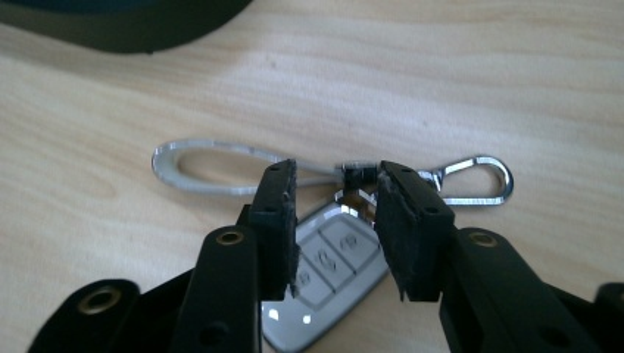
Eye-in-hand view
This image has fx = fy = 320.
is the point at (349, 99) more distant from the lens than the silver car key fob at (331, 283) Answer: yep
